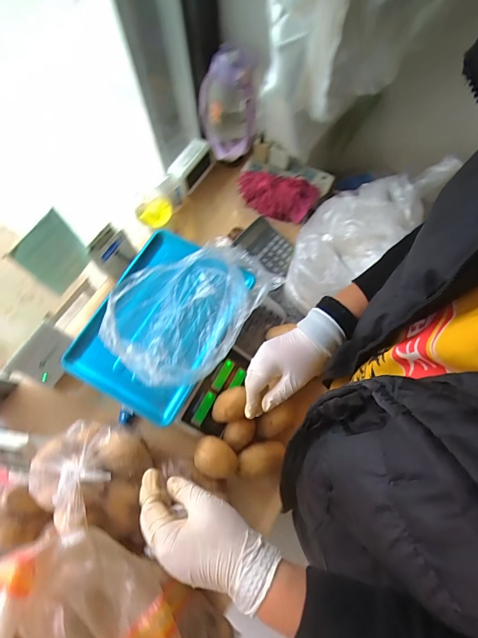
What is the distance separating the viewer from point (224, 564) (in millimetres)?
297

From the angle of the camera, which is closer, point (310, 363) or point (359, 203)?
point (310, 363)

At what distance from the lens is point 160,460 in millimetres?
647

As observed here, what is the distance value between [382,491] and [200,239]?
803 millimetres

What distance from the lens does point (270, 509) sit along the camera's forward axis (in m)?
0.677

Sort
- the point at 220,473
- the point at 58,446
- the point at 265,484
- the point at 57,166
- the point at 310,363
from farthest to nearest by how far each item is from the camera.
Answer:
the point at 57,166, the point at 265,484, the point at 220,473, the point at 58,446, the point at 310,363

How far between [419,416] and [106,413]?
35.13 inches

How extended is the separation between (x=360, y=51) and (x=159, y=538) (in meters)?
0.697

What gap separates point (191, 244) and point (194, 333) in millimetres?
212

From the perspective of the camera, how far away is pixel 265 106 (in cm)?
68.1

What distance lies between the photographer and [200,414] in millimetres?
654

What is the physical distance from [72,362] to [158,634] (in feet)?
1.388

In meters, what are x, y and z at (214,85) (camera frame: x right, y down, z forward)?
(-0.053, -0.508, 0.748)

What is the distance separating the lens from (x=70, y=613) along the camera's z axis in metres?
0.397

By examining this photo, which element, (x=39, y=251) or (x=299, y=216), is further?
(x=299, y=216)

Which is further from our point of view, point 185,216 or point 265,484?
point 185,216

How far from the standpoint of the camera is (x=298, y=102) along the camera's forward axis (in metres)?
0.632

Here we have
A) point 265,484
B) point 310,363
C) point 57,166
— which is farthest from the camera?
point 57,166

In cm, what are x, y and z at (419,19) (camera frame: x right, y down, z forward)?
(30.3, -50.2, 57.6)

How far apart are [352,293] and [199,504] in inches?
12.03

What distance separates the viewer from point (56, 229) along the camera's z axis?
2.092 feet

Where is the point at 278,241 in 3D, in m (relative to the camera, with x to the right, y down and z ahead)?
(0.096, -0.186, 0.824)

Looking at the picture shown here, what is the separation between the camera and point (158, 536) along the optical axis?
1.047 feet
